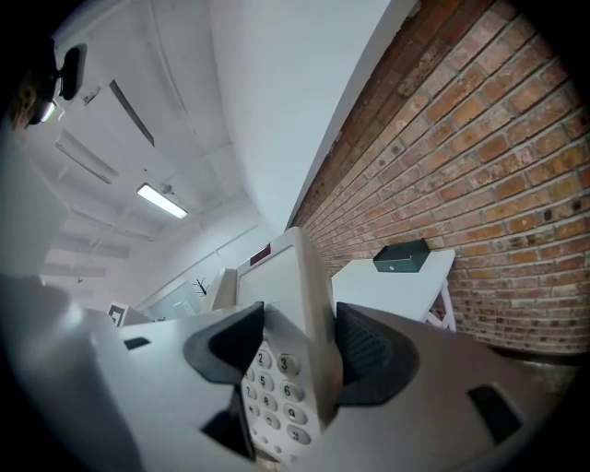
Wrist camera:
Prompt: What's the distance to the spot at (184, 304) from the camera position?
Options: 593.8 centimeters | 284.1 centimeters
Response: 284.1 centimeters

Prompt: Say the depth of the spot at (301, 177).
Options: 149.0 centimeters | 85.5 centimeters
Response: 85.5 centimeters

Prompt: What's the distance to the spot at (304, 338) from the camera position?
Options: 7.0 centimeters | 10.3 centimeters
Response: 7.0 centimeters

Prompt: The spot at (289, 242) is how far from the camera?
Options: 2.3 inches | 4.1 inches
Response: 4.1 inches

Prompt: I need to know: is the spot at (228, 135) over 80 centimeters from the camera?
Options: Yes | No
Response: Yes

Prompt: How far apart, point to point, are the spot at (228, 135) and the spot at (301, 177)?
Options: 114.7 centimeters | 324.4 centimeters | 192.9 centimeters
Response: 192.9 centimeters

